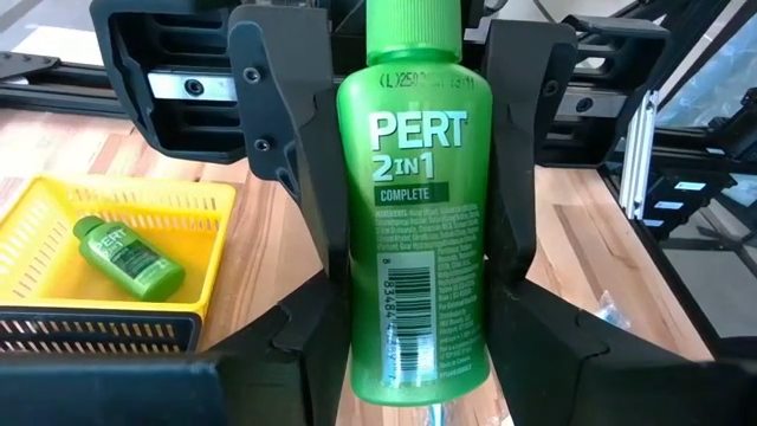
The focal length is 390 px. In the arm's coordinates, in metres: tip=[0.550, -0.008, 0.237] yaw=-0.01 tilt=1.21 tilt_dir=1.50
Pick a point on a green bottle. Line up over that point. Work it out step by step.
Green bottle: at (124, 256)
Going straight down, the gripper lands at: (416, 283)
Gap right in the picture ~ -0.186 m
Gap up in the picture ~ 0.130 m
Picture right, in the arm's axes = (cos(yaw), sin(yaw)) = (cos(-0.01), sin(-0.01)) = (1.000, -0.010)
Picture up, in the arm's axes = (-sin(yaw), cos(yaw)) = (0.010, 1.000)
Move = gap right * picture right + gap up * picture up = -0.186 * (1.000, -0.010) + 0.130 * (0.010, 1.000) = (-0.185, 0.132) m
Target = tip + move = (0.550, -0.008) + (-0.185, 0.132) = (0.365, 0.124) m
Distance to move = sqrt((-0.185)**2 + 0.132**2) = 0.227 m
Lined up to begin with (within 0.02 m)? 0.227 >= 0.02, so no
